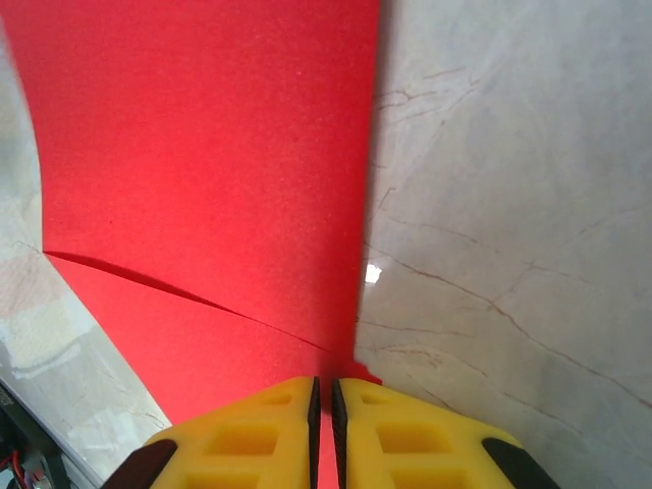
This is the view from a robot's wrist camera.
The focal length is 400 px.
**How far is the spot at (x=488, y=291) from me, looking through this camera?**
6.5 cm

**Would you say the spot at (x=630, y=463) is behind the spot at (x=114, y=23), depth-wise, from the camera's view? Write 1 for yes and 0 for no.**
0

**How far does the spot at (x=584, y=442) lie from the point of view of this shot?**
6.3 cm

